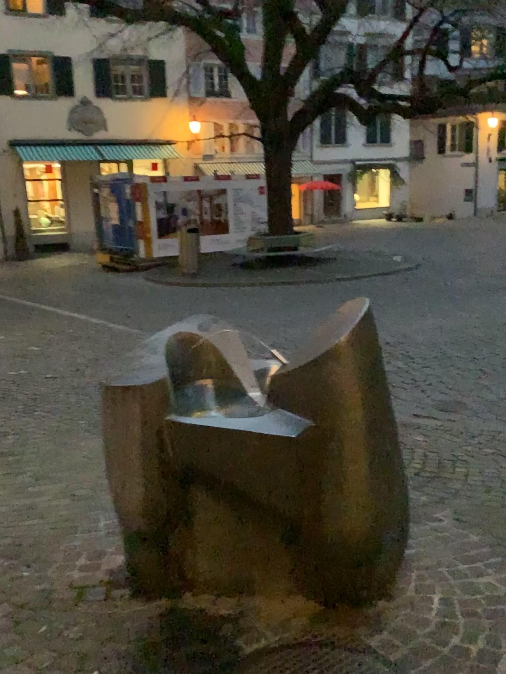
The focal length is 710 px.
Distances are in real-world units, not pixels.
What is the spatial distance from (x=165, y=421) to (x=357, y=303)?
2.79 ft

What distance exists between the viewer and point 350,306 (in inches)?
101

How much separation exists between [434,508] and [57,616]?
1.99m

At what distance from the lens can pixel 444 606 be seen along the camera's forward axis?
2747mm

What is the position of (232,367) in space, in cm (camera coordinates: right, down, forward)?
(-9, 14, 313)

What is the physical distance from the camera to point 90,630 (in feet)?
8.50

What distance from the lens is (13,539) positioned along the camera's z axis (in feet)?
11.1

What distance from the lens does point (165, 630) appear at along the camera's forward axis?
2.61 meters

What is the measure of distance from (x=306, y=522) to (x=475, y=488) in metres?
1.78

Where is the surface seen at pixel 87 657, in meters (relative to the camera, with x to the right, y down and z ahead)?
(-0.57, 1.10, 2.42)

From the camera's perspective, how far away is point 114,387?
2.72 m

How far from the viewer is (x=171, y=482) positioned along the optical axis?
277 cm

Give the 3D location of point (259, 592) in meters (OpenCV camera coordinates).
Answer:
(0.03, 1.02, 2.81)

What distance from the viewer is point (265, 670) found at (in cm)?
238

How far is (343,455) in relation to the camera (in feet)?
8.26

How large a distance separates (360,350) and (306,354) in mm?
212

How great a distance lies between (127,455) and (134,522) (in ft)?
0.95
